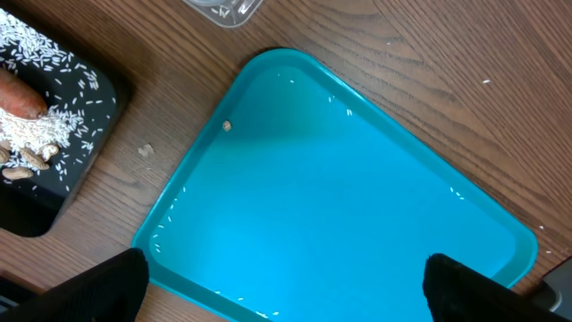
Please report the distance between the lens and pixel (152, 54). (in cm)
~26.6 cm

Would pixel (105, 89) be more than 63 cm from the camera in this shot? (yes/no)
no

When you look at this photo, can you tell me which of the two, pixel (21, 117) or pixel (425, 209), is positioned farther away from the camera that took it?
pixel (425, 209)

